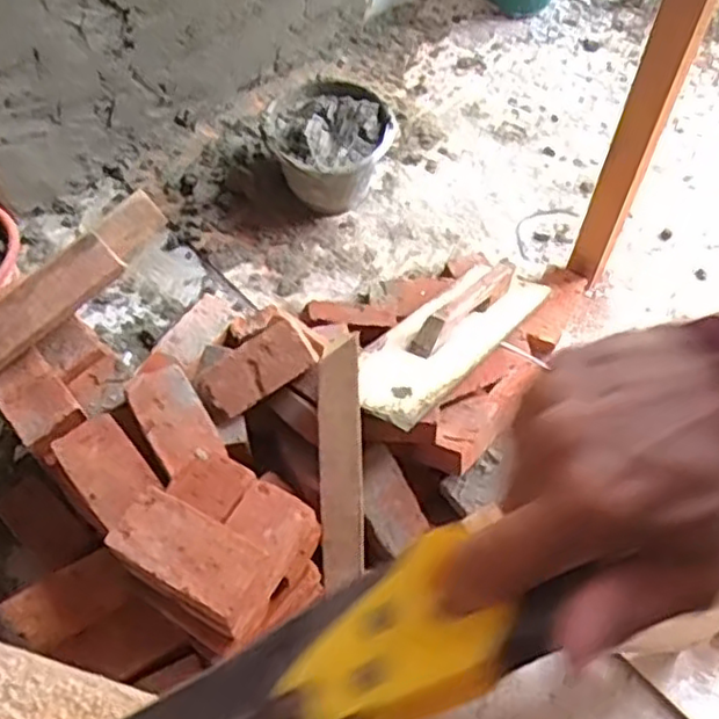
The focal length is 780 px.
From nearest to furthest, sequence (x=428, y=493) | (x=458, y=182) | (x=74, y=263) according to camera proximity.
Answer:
(x=74, y=263), (x=428, y=493), (x=458, y=182)

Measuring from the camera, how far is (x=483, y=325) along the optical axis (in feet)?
4.117

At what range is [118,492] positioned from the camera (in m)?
0.933

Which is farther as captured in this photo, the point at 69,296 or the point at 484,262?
the point at 484,262

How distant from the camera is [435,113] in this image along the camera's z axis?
162.1cm

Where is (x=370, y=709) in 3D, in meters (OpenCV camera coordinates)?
(0.003, 0.111, 0.248)

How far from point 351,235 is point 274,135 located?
235mm

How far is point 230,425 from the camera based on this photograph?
1129 mm

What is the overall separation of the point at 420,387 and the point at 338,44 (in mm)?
933

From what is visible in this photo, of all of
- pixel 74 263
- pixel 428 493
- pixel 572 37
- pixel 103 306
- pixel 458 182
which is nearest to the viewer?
pixel 74 263

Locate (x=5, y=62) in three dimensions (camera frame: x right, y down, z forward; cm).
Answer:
(-57.0, -47.8, 124.4)

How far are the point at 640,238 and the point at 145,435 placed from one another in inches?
40.19

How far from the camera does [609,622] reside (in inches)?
9.52

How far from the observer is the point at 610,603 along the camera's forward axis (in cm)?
24.2

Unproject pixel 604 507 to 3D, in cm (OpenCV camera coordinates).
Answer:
(7.5, 4.5, 23.9)

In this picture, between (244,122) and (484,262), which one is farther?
(244,122)

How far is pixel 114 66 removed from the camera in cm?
137.7

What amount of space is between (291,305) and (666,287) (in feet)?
2.280

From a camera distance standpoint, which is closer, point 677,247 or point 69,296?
point 69,296

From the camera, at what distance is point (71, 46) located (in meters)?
1.298

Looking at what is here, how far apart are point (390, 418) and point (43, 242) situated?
0.823m

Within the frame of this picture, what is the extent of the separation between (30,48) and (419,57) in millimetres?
797

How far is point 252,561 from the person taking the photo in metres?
0.796
